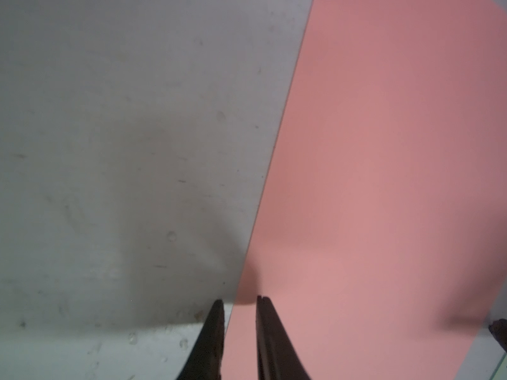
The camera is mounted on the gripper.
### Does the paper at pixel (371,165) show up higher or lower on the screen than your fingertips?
The paper at pixel (371,165) is higher in the photo.

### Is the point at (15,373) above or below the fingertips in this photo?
In the photo, the point at (15,373) is below the fingertips.

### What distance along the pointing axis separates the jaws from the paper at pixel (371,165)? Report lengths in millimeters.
25 millimeters forward.

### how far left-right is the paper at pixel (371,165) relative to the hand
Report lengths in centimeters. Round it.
Something like 6 centimeters right.

